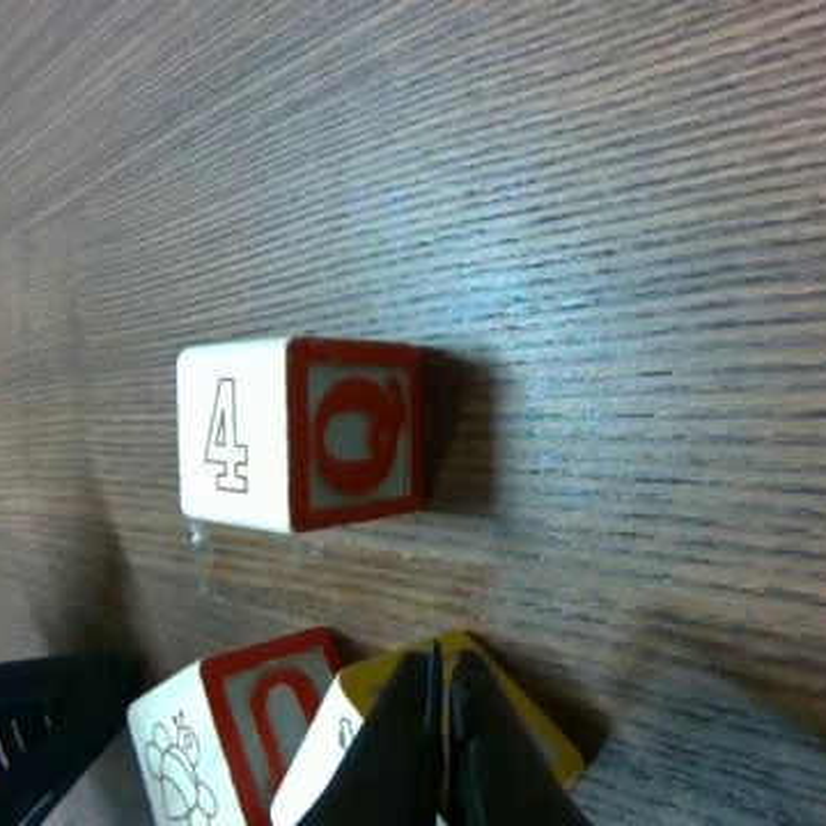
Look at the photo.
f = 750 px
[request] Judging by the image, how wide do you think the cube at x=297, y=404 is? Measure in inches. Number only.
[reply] 1.1
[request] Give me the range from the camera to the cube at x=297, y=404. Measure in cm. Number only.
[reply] 11.0
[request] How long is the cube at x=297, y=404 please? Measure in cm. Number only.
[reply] 4.1
